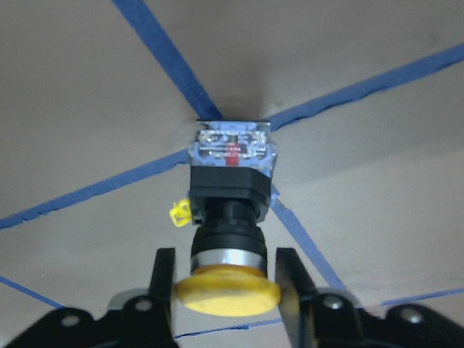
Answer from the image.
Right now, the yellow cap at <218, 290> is 1.2 in from the gripper tips.
